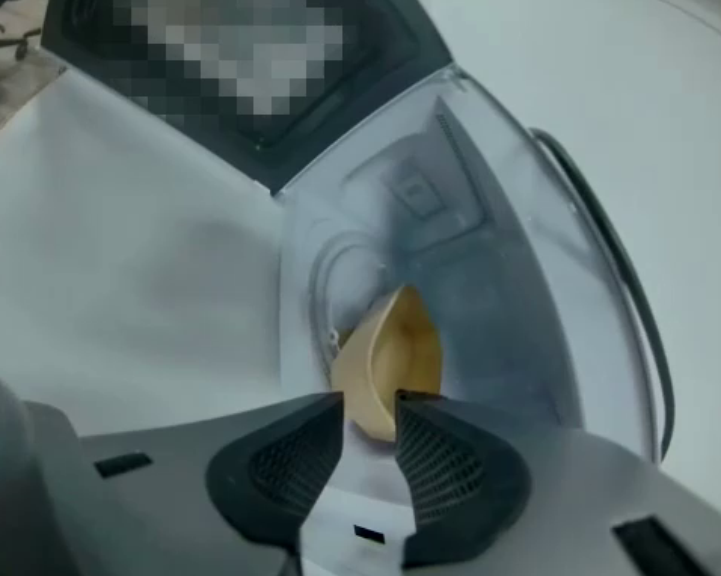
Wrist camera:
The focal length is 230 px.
**Question:** Need depth of the container at column 391, row 353 from the camera. (in millimetres) Digits only. If something is missing from the image, reply "not visible".
**Answer:** 311

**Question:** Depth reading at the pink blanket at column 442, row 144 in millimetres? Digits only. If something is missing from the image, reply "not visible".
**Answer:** not visible

